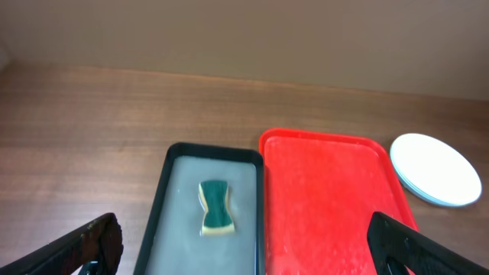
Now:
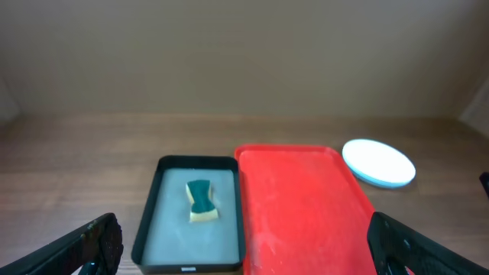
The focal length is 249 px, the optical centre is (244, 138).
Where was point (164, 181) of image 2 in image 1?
[174, 174]
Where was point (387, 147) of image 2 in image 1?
[449, 149]
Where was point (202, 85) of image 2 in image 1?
[226, 42]
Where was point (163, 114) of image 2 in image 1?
[176, 74]
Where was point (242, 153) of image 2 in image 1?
[268, 139]
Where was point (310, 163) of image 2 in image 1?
[349, 161]
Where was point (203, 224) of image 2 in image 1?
[217, 239]
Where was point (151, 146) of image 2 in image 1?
[161, 120]
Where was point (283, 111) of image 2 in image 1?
[323, 81]
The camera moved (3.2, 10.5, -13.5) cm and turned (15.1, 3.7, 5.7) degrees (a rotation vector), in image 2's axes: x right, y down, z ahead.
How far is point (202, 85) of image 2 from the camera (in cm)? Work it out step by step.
Same point in image 1: (226, 42)
Lens distortion: small
Without the rotation = (226, 42) rotated by (-15.1, -3.7, -5.7) degrees = (205, 114)
Shift in y = 114 - 85 = 29 px
Pixels from centre = 114 - 138 = -24 px
Depth = (focal length * move down - pixels from centre * move ahead) / shift = (249 * 10.5 - (-24) * (-13.5)) / 29 = (2614.5 - 324) / 29 = 2290.5 / 29 = 79.0 cm
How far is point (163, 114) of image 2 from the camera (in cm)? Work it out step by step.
Same point in image 1: (176, 74)
Lens distortion: small
Without the rotation = (176, 74) rotated by (-15.1, -3.7, -5.7) degrees = (158, 148)
Shift in y = 148 - 114 = 34 px
Pixels from centre = 148 - 138 = 10 px
Depth = (focal length * move down - pixels from centre * move ahead) / shift = (249 * 10.5 - 10 * (-13.5)) / 34 = (2614.5 - (-135)) / 34 = 2749.5 / 34 = 80.9 cm
